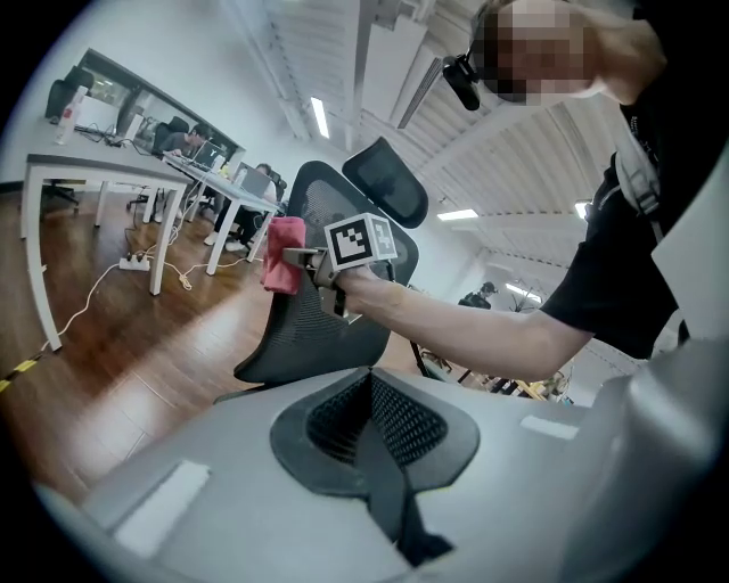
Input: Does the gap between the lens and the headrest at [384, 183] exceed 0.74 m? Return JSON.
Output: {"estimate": false}
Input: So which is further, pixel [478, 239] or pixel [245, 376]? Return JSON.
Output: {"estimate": "pixel [478, 239]"}
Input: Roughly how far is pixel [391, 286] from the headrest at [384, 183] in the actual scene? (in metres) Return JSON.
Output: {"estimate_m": 0.36}
